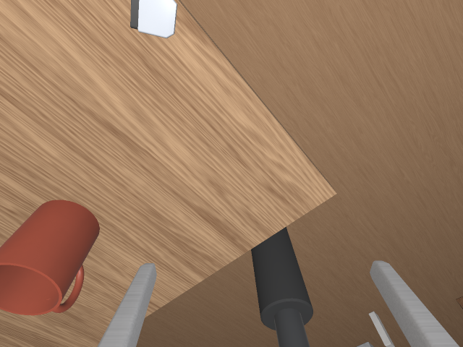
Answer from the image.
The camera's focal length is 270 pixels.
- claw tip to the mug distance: 0.282 m
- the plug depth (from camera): 0.239 m
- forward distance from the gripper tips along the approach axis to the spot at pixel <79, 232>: 0.193 m
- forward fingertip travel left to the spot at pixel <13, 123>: 0.223 m
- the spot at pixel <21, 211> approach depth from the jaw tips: 0.226 m
